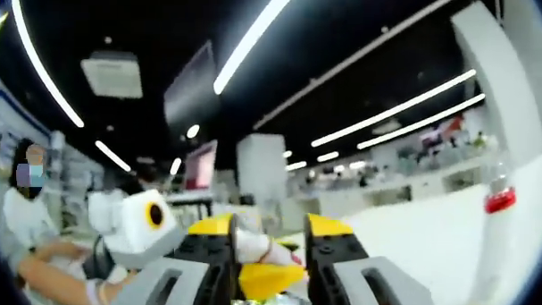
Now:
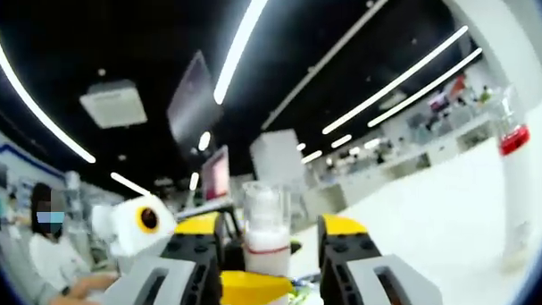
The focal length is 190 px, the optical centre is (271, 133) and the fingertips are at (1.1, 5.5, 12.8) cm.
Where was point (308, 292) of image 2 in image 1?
[276, 303]
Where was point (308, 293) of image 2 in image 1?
[276, 304]
